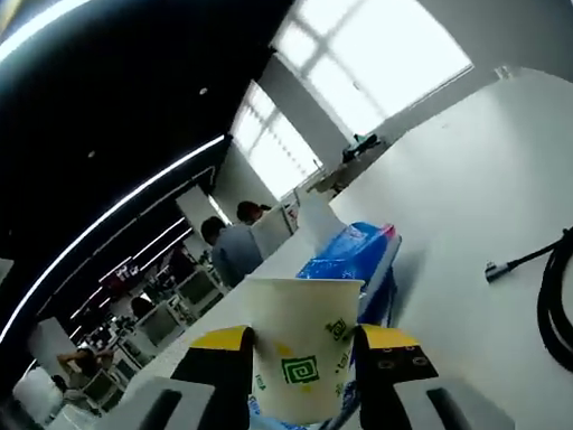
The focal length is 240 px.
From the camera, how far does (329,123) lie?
2.805 metres

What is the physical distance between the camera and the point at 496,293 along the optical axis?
5.06 inches

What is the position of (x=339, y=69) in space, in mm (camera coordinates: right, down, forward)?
(555, -1624, 2245)

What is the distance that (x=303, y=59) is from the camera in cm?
248.4

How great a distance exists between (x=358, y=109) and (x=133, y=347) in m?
4.351

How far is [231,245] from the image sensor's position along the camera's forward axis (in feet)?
5.141

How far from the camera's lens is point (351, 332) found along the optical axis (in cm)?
10.9

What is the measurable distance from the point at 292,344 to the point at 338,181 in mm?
2813

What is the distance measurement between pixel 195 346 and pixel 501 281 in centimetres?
22.5

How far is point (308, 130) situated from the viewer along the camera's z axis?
3.158 m

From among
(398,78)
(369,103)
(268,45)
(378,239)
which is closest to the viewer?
(378,239)

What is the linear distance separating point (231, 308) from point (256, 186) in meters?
4.611

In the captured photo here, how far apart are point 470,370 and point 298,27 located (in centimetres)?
315.5

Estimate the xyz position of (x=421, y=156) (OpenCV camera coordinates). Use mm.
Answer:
(446, -200, 683)

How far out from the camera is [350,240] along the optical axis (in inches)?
10.37

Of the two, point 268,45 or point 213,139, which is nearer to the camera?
point 268,45

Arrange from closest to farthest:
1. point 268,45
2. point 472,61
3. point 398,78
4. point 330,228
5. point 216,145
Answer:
point 330,228, point 472,61, point 398,78, point 268,45, point 216,145

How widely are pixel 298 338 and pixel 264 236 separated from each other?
1326 mm

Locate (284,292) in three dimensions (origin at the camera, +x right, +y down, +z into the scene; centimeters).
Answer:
(-0.1, 3.6, 10.7)

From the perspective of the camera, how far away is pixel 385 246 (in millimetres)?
243

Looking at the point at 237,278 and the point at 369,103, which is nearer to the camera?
the point at 237,278

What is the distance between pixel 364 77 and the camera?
209.1 centimetres
